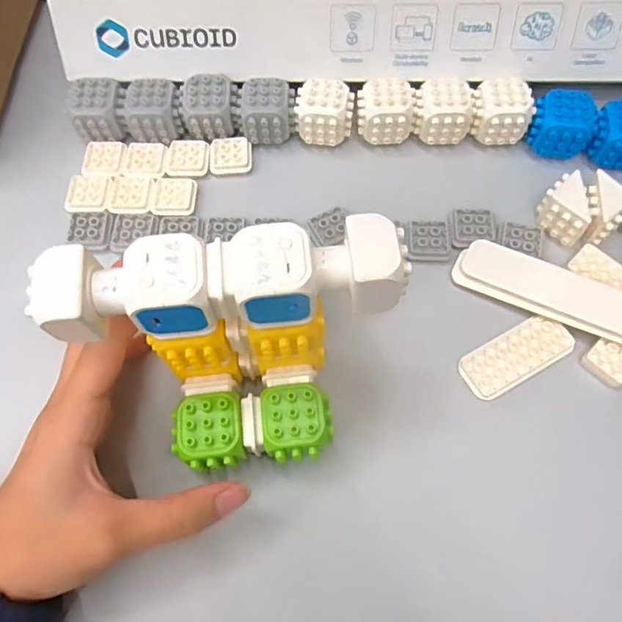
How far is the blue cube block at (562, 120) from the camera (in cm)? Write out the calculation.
Opposite edges: (530, 125), (596, 125)
Physical size: about 4.3 cm
Size in the image = 596 - 530 = 66 px
Focal length: about 550 px
Distance from the camera = focal length * physical size / size in the image = 550 * 4.3 / 66 = 35.8 cm
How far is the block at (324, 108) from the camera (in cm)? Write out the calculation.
Opposite edges: (324, 79), (324, 146)
Physical size: about 4.5 cm
Size in the image = 146 - 79 = 67 px
Distance from the camera = focal length * physical size / size in the image = 550 * 4.5 / 67 = 36.9 cm
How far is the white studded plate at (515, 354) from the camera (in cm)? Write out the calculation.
Opposite edges: (467, 386), (565, 327)
Physical size: about 6.5 cm
Size in the image = sqrt((565 - 467)^2 + (386 - 327)^2) = 114 px
Distance from the camera = focal length * physical size / size in the image = 550 * 6.5 / 114 = 31.4 cm
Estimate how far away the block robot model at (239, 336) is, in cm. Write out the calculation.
Opposite edges: (24, 310), (410, 271)
Physical size: about 16.5 cm
Size in the image = sqrt((410 - 24)^2 + (310 - 271)^2) = 388 px
Distance from the camera = focal length * physical size / size in the image = 550 * 16.5 / 388 = 23.4 cm
